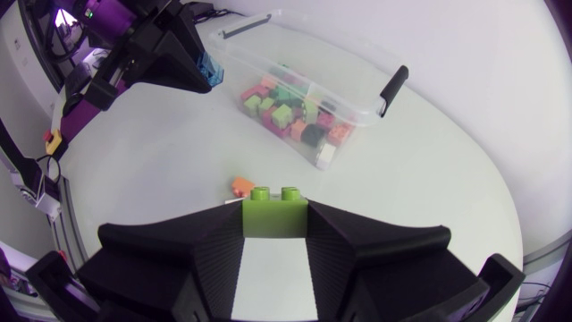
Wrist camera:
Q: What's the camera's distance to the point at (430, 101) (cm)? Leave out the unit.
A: 46.9
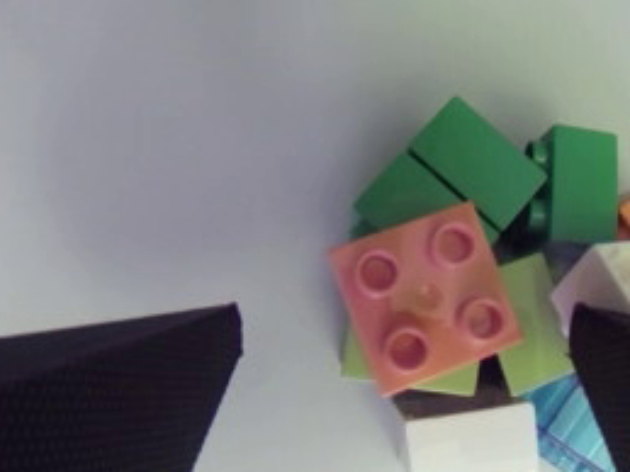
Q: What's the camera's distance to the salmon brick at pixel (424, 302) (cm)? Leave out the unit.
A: 10.4
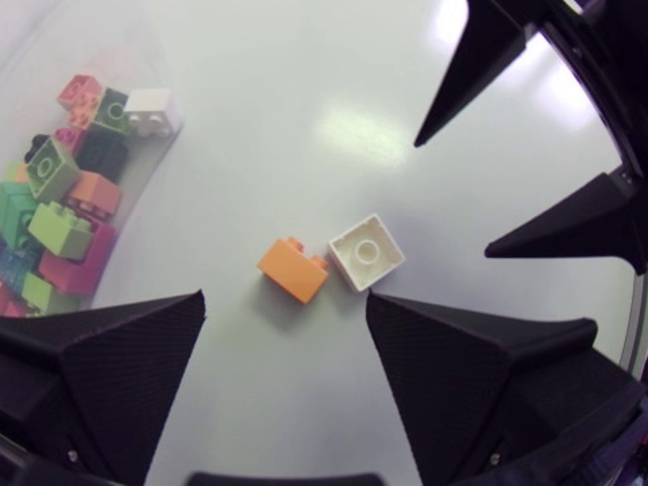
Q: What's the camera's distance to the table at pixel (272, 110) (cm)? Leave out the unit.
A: 20.2
